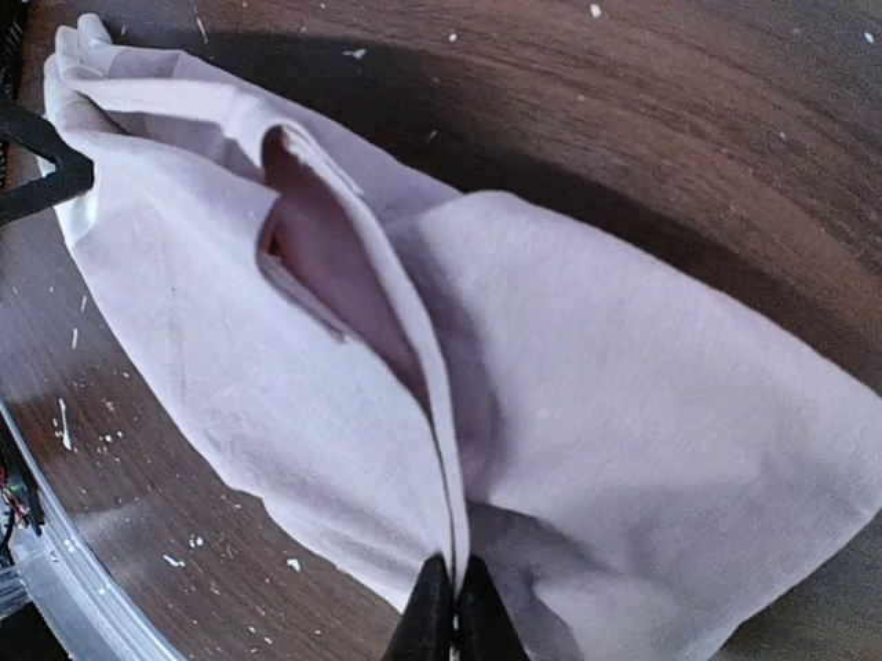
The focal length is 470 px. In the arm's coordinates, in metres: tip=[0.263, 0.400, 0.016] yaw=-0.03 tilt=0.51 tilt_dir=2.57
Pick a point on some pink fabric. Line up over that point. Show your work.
Pink fabric: pixel (345, 413)
Going straight down, the gripper lands at: (455, 577)
Error right in the image ≈ -0.023 m
Error up in the image ≈ 0.036 m
Image right, in the arm's axes = (cos(yaw), sin(yaw)) = (cos(-0.03), sin(-0.03)) = (1.000, -0.030)
Image up, in the arm's axes = (-sin(yaw), cos(yaw)) = (0.030, 1.000)
Move = error right * image right + error up * image up = -0.023 * (1.000, -0.030) + 0.036 * (0.030, 1.000) = (-0.022, 0.037) m
Goal = tip + move = (0.263, 0.400) + (-0.022, 0.037) = (0.241, 0.437) m
Distance to move = sqrt((-0.022)^2 + 0.037^2) = 0.043 m
Already lined up (within 0.02 m)? 0.043 >= 0.02, so no
